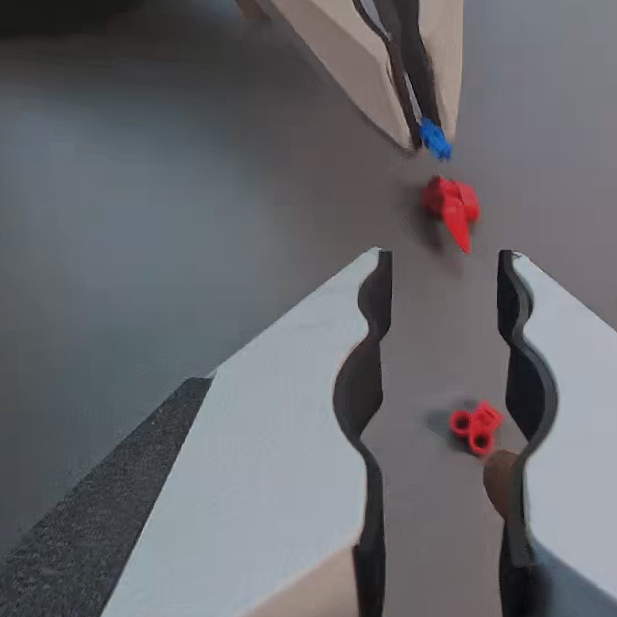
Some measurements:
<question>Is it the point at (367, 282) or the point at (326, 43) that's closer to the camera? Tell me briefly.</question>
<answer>The point at (367, 282), by the look of it.</answer>
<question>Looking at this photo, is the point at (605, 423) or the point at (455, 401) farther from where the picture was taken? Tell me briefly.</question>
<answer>The point at (455, 401), I'd say.</answer>
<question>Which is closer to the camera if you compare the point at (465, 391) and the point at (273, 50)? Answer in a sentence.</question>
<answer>The closer one is the point at (465, 391).</answer>
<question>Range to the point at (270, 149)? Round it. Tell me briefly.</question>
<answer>26 cm, roughly.</answer>
